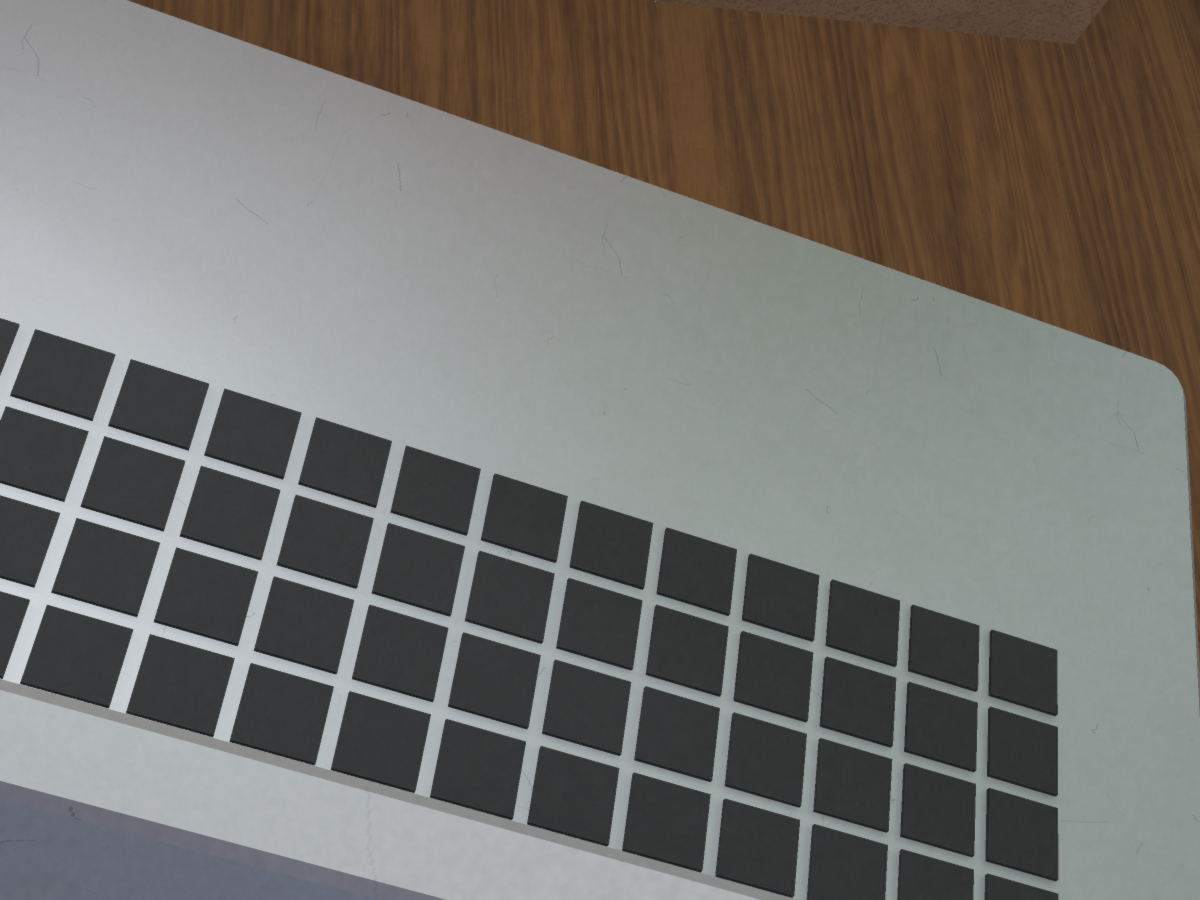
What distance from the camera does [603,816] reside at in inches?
14.88

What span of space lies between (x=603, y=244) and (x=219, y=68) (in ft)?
0.307

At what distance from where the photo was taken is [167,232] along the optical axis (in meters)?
0.415

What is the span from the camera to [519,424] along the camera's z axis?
1.379 feet

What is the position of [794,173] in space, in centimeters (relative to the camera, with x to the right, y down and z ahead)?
(4.9, -7.0, 50.6)

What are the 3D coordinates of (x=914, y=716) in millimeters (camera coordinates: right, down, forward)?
(65, 55, 415)

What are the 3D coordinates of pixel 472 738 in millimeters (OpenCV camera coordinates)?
(-24, 54, 377)

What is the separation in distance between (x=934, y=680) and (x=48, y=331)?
195 millimetres

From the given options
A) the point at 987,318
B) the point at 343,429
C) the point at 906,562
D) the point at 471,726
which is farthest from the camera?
the point at 987,318

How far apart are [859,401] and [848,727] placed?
8.4 centimetres

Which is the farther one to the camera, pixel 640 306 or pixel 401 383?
pixel 640 306

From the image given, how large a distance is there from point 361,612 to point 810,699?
0.309 ft

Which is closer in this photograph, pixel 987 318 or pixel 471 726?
pixel 471 726

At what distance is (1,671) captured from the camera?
35.2 centimetres

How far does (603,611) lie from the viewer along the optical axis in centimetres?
40.2

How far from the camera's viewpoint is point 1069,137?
551mm

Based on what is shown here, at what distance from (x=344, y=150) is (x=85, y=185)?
59mm

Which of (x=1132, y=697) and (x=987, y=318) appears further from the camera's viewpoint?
(x=987, y=318)

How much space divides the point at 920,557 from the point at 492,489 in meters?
0.098

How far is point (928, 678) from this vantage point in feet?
1.386

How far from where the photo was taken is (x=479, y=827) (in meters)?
0.145

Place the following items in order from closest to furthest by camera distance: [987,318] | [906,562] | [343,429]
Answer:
[343,429] < [906,562] < [987,318]

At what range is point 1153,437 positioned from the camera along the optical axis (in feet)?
1.586
